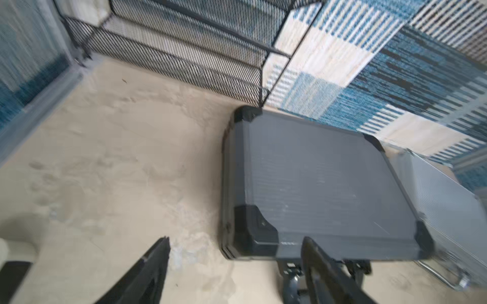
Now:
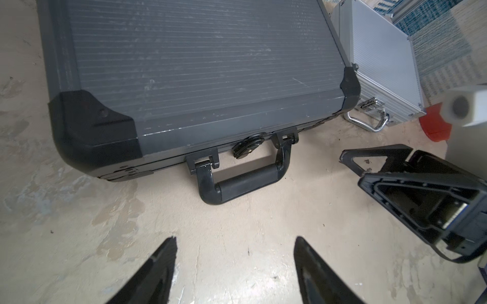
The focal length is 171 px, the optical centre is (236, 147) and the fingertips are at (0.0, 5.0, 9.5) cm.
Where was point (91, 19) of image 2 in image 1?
[259, 163]
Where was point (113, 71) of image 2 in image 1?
[267, 196]
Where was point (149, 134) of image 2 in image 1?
[284, 243]
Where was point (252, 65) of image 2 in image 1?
[344, 205]
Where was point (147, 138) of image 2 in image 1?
[283, 245]
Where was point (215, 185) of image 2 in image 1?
[297, 292]
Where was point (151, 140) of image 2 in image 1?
[284, 247]
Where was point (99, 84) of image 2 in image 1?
[261, 203]
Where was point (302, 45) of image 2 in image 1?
[376, 195]
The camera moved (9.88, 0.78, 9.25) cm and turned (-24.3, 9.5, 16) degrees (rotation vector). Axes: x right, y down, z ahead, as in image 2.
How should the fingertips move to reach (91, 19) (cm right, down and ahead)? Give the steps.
Match in image 1: (259, 163)
Lens distortion: small
Without the rotation = (259, 163) rotated by (24.3, -9.5, -16) degrees = (224, 86)
Parallax in x = 224 − 91 = 133 px
Pixels from centre = 224 − 236 = -12 px
Depth = (focal length × move right − pixels from centre × move ahead) / parallax = (171 × 9.88 − (-12) × 9.25) / 133 = (1689.48 − (-111)) / 133 = 1800.48 / 133 = 13.5 cm
Right of the camera ≈ -11.5 cm
Down from the camera ≈ -9.6 cm
Offset = (right, down, depth) − fingertips = (-11.5, -9.6, 13.5) − (0.0, 5.0, 9.5) = (-11.5, -14.6, 4.0) cm
Between the fingers? no
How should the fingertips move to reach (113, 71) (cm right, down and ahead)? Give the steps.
Match in image 1: (267, 196)
Lens distortion: small
Without the rotation = (267, 196) rotated by (24.3, -9.5, -16) degrees = (240, 116)
Parallax in x = 240 − 113 = 127 px
Pixels from centre = 240 − 236 = 4 px
Depth = (focal length × move right − pixels from centre × move ahead) / parallax = (171 × 9.88 − 4 × 9.25) / 127 = (1689.48 − 37) / 127 = 1652.48 / 127 = 13.0 cm
Right of the camera ≈ -9.4 cm
Down from the camera ≈ -5.4 cm
Offset = (right, down, depth) − fingertips = (-9.4, -5.4, 13.0) − (0.0, 5.0, 9.5) = (-9.4, -10.4, 3.5) cm
Between the fingers? no
